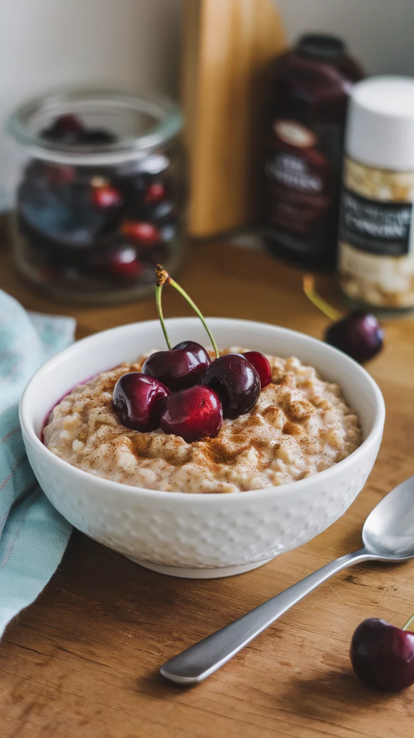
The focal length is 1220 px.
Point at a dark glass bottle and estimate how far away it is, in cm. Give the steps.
Location: (305, 149)
Edge pixels: (298, 262), (314, 35)
Apparent span = √((314 − 298)² + (262 − 35)²) = 228 px
Actual span ≈ 12.8 cm
Distance from the camera = focal length × actual span ÷ apparent span = 1220 × 12.8 ÷ 228 = 68.5 cm
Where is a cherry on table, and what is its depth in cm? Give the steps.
Location: (348, 327)
Edge pixels: (303, 286), (376, 354)
Apparent span = √((376 − 303)² + (354 − 286)²) = 100 px
Actual span ≈ 5.0 cm
Distance from the camera = focal length × actual span ÷ apparent span = 1220 × 5.0 ÷ 100 = 61.0 cm
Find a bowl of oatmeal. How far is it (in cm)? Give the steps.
Location: (215, 475)
Edge pixels: (30, 454), (378, 448)
Apparent span = √((378 − 30)² + (454 − 448)²) = 348 px
Actual span ≈ 13.0 cm
Distance from the camera = focal length × actual span ÷ apparent span = 1220 × 13.0 ÷ 348 = 45.6 cm
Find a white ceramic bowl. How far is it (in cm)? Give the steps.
Location: (200, 516)
Edge pixels: (28, 454), (368, 468)
Apparent span = √((368 − 28)² + (468 − 454)²) = 340 px
Actual span ≈ 12.5 cm
Distance from the camera = focal length × actual span ÷ apparent span = 1220 × 12.5 ÷ 340 = 44.9 cm
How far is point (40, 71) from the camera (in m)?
0.734
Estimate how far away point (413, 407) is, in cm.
58.7
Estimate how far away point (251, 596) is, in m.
0.470
